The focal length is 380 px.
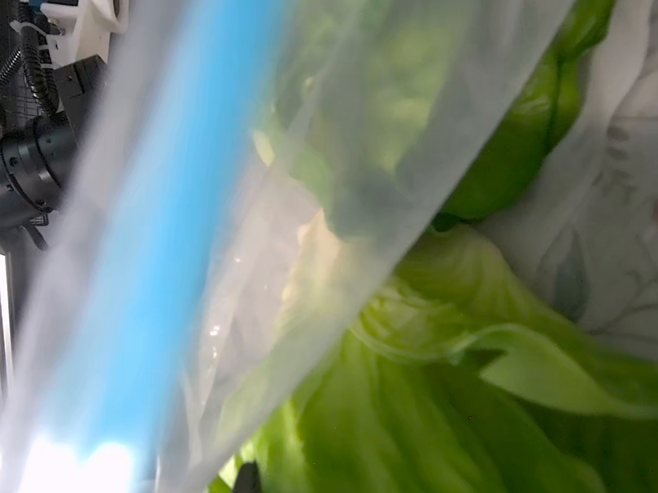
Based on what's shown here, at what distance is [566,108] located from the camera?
139 millimetres

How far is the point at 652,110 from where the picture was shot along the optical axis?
0.407 feet

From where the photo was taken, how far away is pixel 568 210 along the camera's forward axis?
0.14 meters

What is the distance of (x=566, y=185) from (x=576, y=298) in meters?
0.04

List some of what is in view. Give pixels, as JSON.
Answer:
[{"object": "leaf", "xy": [419, 463]}]

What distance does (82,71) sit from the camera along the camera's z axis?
0.20 metres

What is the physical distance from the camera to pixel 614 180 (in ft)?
0.43

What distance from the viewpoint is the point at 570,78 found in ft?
0.46

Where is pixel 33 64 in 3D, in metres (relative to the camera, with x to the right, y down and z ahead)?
(-0.190, -0.110, 0.224)

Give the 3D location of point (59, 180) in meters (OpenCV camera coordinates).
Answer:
(-0.172, -0.040, 0.222)

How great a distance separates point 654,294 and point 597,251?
1.8 centimetres

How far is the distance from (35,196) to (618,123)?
0.944 ft

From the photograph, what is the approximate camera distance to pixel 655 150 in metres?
0.12

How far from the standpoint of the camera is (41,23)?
0.753 ft
